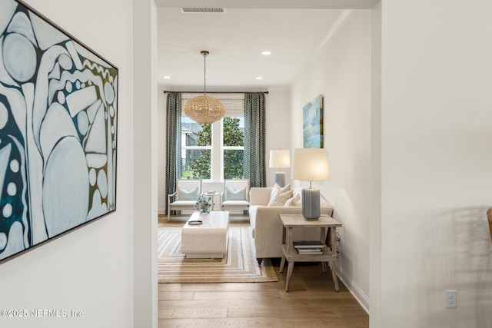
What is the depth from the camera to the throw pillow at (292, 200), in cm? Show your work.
Edges: (285, 203), (301, 203)
Actual size across the view ≈ 21.1 cm
Size in pixels = 301 - 285 = 16 px
Focal length ≈ 300 px
Distance from the camera = focal length × actual size / size in pixels = 300 × 21.1 / 16 = 395.6 cm
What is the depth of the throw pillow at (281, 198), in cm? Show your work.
Edges: (268, 203), (291, 196)
Actual size across the view ≈ 34.3 cm
Size in pixels = √((291 - 268)² + (203 - 196)²) = 24 px
Distance from the camera = focal length × actual size / size in pixels = 300 × 34.3 / 24 = 428.8 cm
